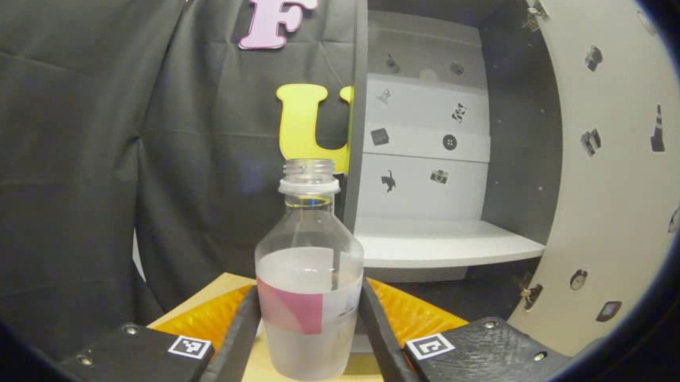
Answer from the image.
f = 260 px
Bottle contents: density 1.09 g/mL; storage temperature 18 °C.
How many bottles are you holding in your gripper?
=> You are holding one bottle.
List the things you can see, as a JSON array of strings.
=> ["plastic bottle", "gripper fingers", "square black-and-white markers", "open cabinet", "cabinet door", "white shelf", "small dark pictures", "pink letter", "yellow letter", "dark fabric"]
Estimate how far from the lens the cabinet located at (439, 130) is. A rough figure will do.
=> roughly 63 cm
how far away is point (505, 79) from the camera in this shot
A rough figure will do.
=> roughly 51 cm
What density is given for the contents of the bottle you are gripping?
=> The density given for the bottle's contents is 1.09 g/mL.
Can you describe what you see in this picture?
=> A clear plastic bottle with a pink and white label is held between your gripper's fingers, in front of dark fabric with colourful letters and an open cabinet decorated with small dark pictures.
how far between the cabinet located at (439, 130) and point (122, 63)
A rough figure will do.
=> roughly 119 cm
